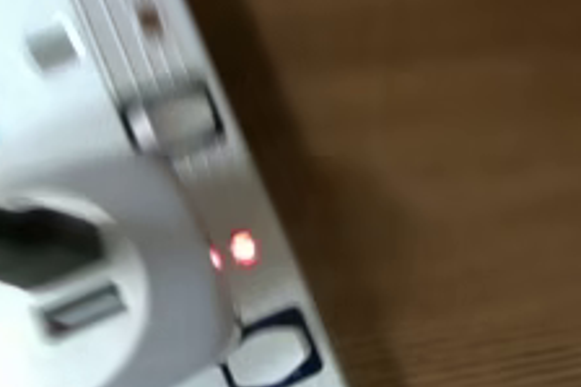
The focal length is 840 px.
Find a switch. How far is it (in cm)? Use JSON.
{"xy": [175, 118], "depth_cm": 18.2}
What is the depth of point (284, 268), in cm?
18.3
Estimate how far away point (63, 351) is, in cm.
14.1
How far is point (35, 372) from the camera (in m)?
0.14
